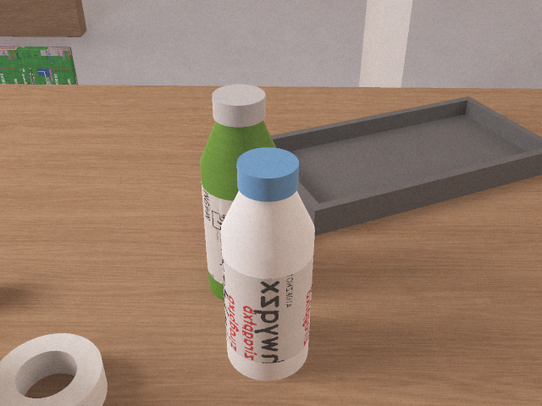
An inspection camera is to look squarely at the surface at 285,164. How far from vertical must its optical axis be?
0°
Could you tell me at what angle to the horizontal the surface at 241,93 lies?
0°
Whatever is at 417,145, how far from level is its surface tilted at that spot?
0°
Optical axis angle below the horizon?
34°
